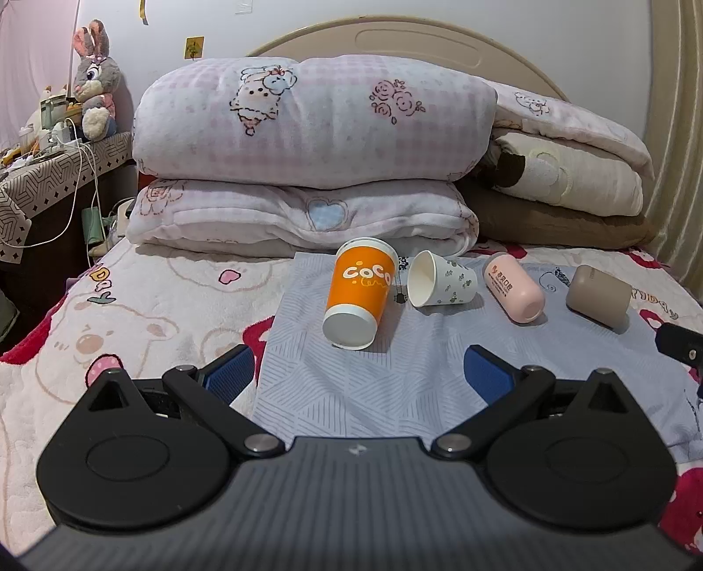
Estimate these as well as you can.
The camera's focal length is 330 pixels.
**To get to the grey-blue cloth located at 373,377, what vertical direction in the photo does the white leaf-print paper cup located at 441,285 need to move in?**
down

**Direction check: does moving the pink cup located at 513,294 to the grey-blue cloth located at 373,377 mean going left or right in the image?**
left

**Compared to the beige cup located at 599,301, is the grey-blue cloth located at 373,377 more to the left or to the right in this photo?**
left

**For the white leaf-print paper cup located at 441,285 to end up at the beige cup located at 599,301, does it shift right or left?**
right

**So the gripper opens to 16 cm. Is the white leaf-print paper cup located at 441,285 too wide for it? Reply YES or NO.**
NO

